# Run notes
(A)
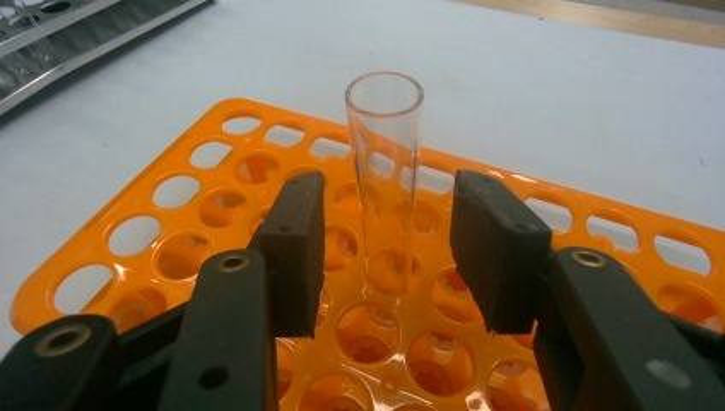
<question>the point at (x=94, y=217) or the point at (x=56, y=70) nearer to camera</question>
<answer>It looks like the point at (x=94, y=217) is nearer.</answer>
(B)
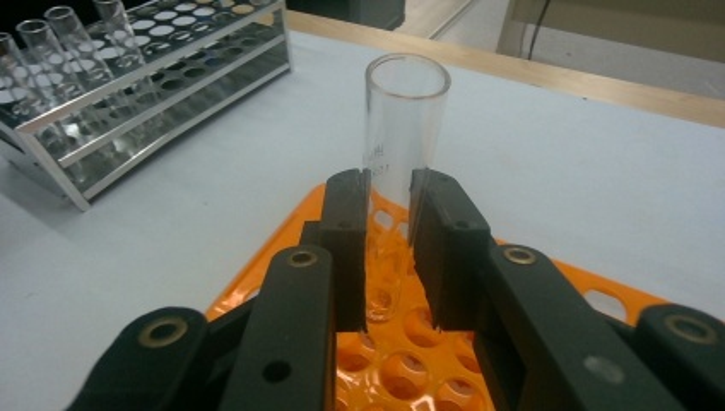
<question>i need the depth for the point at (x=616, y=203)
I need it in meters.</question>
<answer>0.271 m or so.</answer>
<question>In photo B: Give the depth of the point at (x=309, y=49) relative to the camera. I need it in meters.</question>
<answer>It's roughly 0.443 m from the lens.</answer>
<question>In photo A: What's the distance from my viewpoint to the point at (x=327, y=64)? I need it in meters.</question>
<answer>Its depth is about 0.288 m.</answer>
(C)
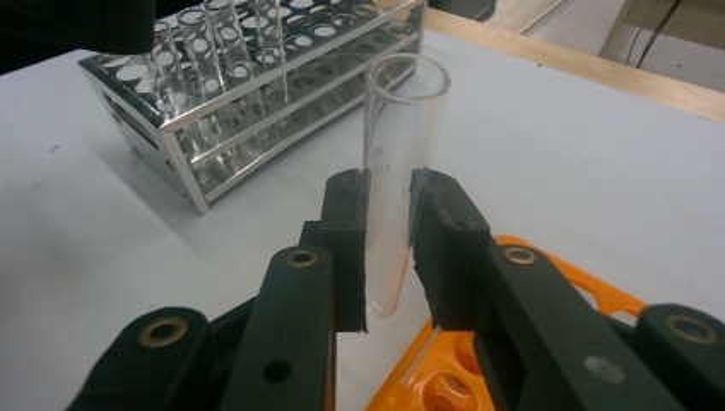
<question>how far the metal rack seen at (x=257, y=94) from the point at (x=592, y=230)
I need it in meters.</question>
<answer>It's about 0.234 m.</answer>
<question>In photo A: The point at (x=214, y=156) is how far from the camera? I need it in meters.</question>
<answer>It's about 0.163 m away.</answer>
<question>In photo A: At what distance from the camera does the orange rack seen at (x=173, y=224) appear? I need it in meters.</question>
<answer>Somewhere near 0.133 m.</answer>
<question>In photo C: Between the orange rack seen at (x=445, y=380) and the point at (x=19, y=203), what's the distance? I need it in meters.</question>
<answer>Just about 0.299 m.</answer>
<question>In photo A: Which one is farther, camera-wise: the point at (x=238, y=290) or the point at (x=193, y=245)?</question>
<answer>Probably the point at (x=193, y=245).</answer>
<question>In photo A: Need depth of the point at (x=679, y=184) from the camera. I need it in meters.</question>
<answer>0.210 m, roughly.</answer>
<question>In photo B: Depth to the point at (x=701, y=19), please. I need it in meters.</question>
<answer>Estimated at 1.104 m.</answer>
